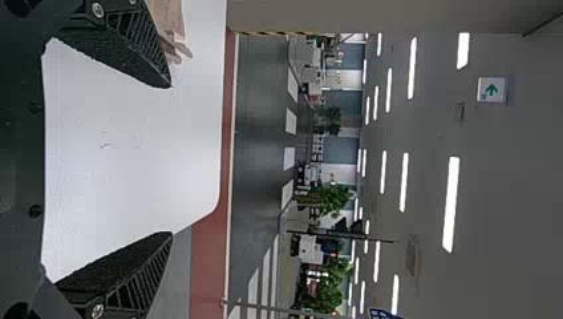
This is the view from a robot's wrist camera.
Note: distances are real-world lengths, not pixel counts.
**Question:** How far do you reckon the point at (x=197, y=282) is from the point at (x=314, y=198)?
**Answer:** Approximately 6.76 m

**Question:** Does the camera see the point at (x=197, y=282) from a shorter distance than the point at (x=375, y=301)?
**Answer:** Yes

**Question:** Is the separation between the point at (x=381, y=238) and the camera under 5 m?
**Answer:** No

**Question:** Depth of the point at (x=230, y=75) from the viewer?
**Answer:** Approximately 2.97 m

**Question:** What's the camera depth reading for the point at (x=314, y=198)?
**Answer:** Approximately 9.06 m

